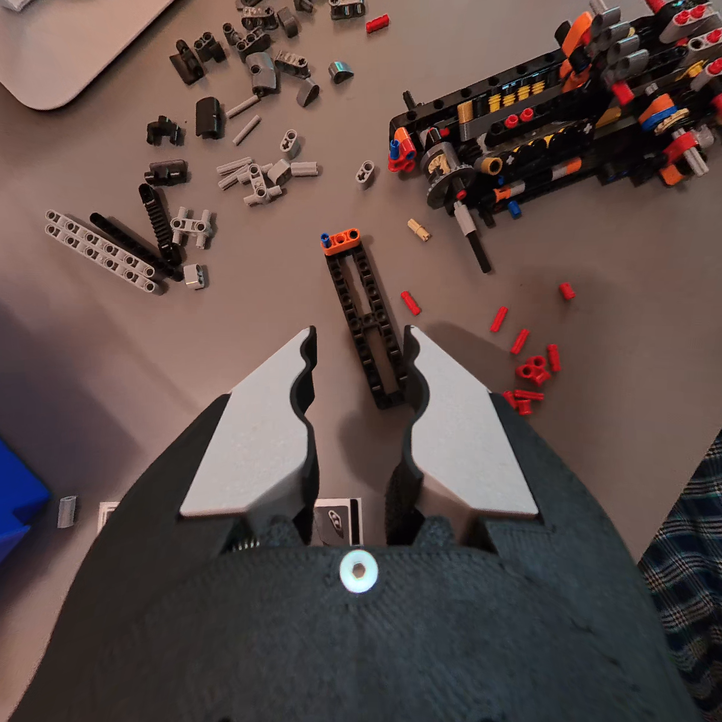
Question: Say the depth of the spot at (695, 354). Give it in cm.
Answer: approx. 17.0 centimetres

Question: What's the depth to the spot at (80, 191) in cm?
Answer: approx. 20.7 centimetres

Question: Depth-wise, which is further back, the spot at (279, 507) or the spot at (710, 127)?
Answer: the spot at (710, 127)

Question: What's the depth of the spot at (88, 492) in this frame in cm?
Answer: approx. 18.8 centimetres

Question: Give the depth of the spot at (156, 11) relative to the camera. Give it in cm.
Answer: approx. 21.0 centimetres

